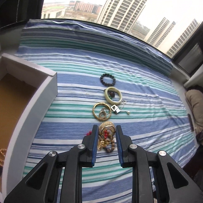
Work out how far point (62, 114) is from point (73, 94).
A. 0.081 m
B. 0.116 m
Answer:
A.
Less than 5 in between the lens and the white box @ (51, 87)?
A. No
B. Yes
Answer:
A.
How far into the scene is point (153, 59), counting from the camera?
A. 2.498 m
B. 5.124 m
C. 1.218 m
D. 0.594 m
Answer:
D.
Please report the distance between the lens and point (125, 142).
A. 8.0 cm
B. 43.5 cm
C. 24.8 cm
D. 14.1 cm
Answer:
A.
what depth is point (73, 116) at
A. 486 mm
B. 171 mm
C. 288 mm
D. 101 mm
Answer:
C.
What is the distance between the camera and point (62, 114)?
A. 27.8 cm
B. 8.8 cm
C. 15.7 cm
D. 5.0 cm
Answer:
A.
